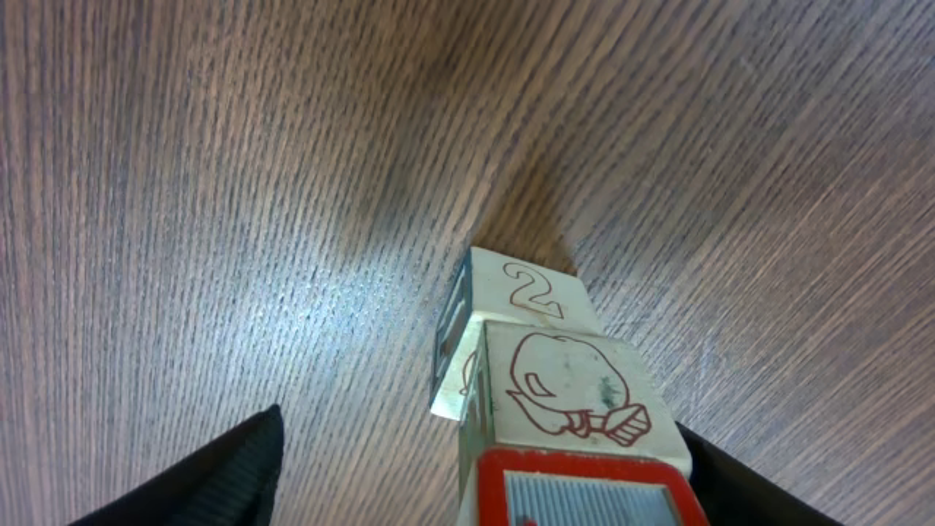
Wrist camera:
Query: How far am I from the tower at 563,382, measured at the fingertips? Use centimeters.
Result: 2.7
